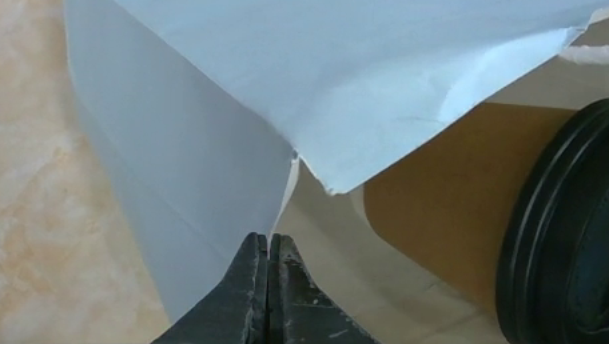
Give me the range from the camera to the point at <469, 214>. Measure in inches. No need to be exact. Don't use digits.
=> Seven inches.
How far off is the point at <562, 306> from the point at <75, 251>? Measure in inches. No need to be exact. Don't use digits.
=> Eleven inches.
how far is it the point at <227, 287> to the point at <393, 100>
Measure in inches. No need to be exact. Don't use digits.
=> Two inches.
